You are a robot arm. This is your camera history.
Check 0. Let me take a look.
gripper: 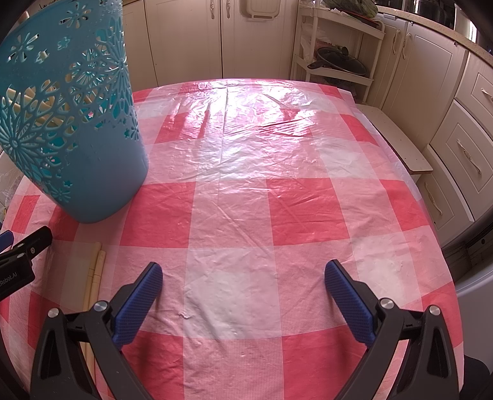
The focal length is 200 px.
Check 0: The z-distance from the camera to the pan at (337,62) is 68 centimetres.
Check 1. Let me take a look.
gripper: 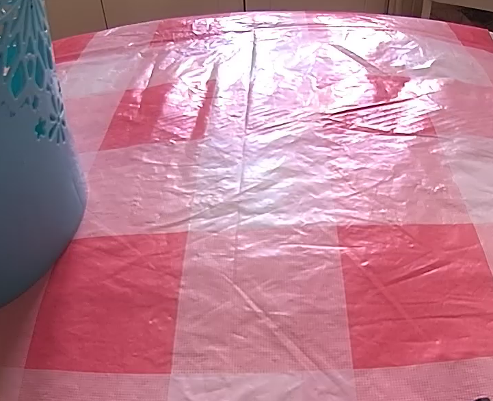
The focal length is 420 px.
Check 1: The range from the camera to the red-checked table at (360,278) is 13 centimetres.
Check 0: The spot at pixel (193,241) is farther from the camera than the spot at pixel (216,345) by 4 centimetres.
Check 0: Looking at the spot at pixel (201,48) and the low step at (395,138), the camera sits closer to the low step at (395,138).
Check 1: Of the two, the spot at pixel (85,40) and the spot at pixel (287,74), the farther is the spot at pixel (85,40).
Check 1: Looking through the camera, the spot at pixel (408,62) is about 24 centimetres away.
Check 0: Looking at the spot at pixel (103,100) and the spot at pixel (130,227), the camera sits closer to the spot at pixel (103,100).
